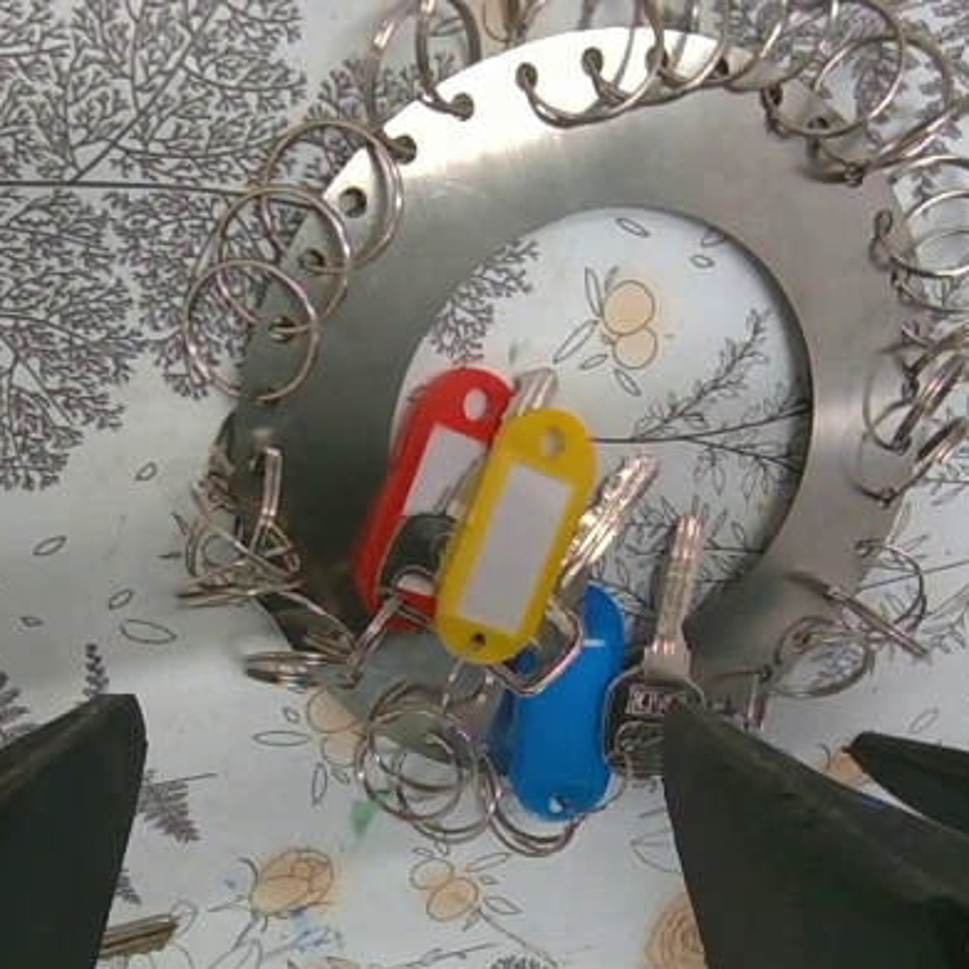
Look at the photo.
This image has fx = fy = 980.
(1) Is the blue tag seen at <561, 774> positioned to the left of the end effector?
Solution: no
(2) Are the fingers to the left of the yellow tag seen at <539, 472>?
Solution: yes
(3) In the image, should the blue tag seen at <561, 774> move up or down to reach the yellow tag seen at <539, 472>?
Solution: up
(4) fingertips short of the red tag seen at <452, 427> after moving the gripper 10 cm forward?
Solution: no
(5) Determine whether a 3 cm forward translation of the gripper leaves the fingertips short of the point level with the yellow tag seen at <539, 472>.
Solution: yes
